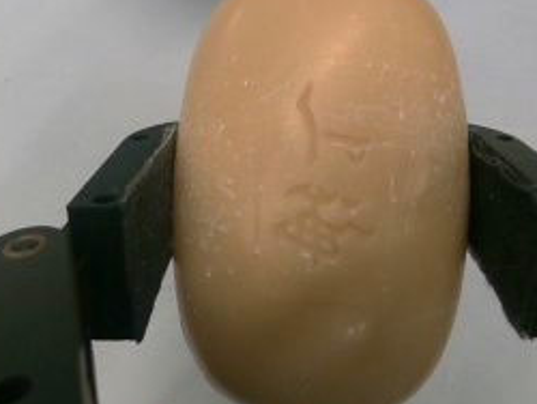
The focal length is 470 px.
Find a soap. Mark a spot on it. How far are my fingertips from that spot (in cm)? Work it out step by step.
Where the fingertips would meet: pixel (308, 147), depth ≈ 10.8 cm
Soap: pixel (321, 168), depth ≈ 7.6 cm
Forward = object depth − fingertip depth = 7.6 − 10.8 = -3.2 cm
Right of the fingertips ≈ 0.1 cm
Down from the fingertips ≈ 0.5 cm
Straight-line distance = √(forward² + right² + down²) = √((-3.2)² + 0.1² + 0.5²) = 3.2 cm
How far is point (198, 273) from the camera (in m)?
0.079
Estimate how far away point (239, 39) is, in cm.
8.3
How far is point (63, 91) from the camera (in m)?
0.194
